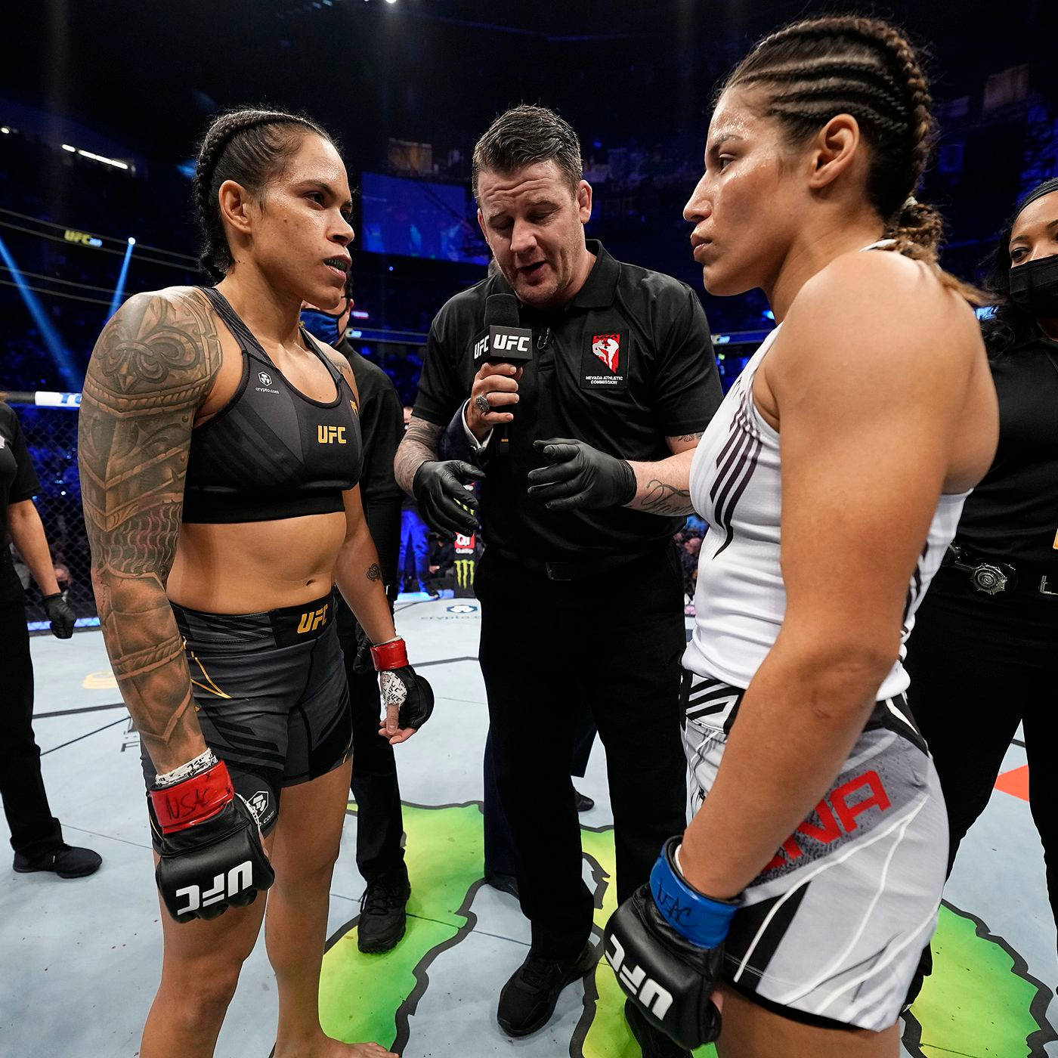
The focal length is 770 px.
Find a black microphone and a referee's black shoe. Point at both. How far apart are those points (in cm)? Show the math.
Black microphone: at (504, 343), depth ≈ 101.0 cm
Referee's black shoe: at (539, 991), depth ≈ 119.0 cm
Gap in the image plane ≈ 96.1 cm
Depth gap = 119.0 - 101.0 = 18.0 cm
Straight-line distance = √(gap in the image plane² + depth gap²) = √(96.1² + 18.0²) = 97.8 cm
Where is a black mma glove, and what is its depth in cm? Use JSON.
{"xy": [671, 952], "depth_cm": 60.3}
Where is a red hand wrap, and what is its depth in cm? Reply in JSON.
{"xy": [193, 799], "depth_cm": 79.3}
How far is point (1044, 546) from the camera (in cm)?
106.2
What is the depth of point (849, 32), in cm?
63.9
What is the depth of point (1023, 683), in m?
1.070
